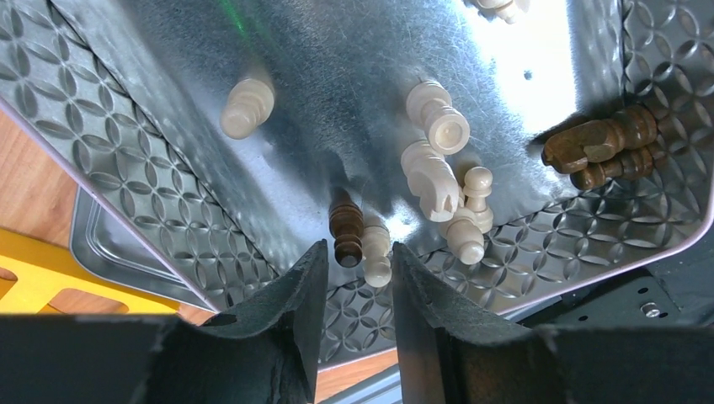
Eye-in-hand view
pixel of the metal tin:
(127, 168)
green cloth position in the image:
not visible
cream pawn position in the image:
(375, 253)
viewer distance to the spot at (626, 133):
13.4 cm
